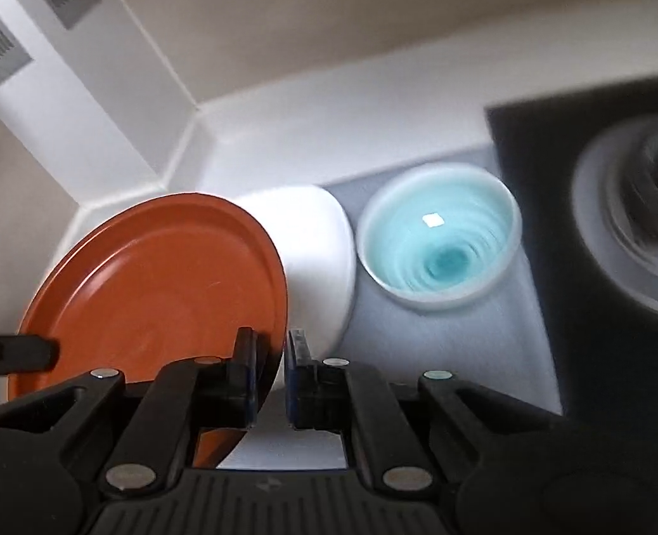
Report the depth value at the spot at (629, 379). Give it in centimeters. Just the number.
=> 25.7
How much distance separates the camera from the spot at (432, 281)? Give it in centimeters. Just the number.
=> 36.2
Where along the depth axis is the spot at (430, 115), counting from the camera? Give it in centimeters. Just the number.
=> 48.1
